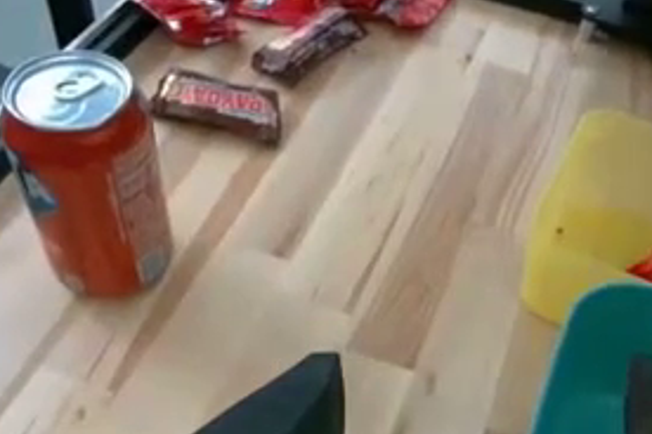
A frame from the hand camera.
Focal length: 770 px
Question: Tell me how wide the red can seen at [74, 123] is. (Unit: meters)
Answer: About 0.062 m.

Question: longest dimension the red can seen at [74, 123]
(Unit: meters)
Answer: My estimate is 0.127 m.

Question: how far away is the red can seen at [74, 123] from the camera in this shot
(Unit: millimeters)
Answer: Close to 329 mm.

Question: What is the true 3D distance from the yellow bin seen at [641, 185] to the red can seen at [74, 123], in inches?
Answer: Estimated: 12.9 in.

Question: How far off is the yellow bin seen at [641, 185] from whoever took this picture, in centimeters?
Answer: 48.5 cm.

